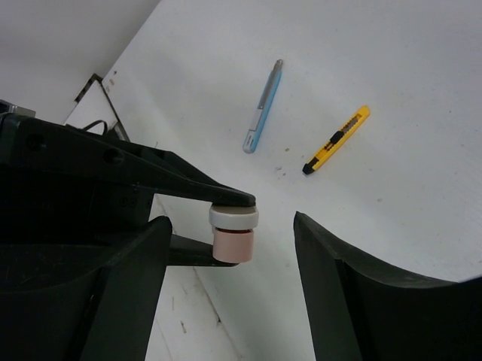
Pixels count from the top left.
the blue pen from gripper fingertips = 289 mm
